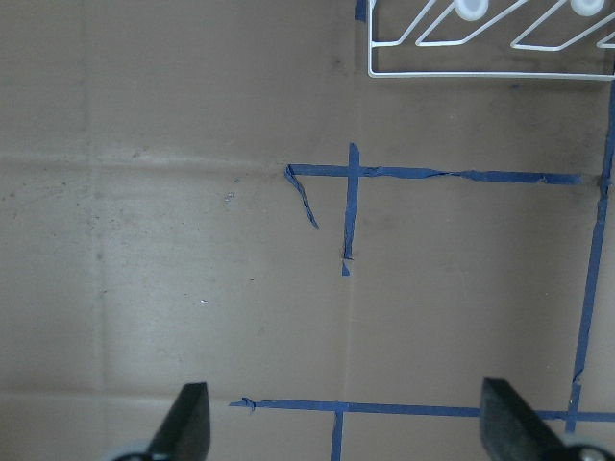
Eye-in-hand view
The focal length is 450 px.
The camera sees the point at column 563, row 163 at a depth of 17in.
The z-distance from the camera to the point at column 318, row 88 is 16in.
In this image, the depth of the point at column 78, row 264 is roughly 17in.
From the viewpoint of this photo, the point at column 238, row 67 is 16in away.
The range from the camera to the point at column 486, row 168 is 17in.
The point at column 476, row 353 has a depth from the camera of 18in.
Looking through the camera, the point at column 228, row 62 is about 16in away.
